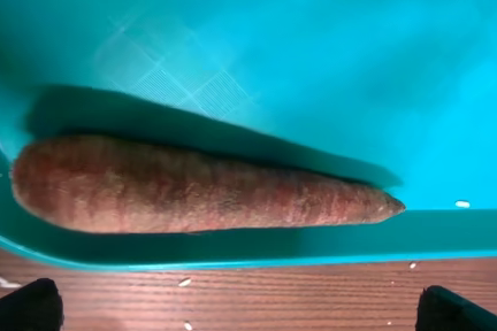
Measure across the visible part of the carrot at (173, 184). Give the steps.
Real size ≈ 10.8 cm
Opposite edges: (13, 184), (362, 184)
Size in the image = 362 − 13 = 349 px
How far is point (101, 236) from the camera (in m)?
0.13
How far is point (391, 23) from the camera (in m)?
0.10
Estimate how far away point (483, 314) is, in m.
0.07
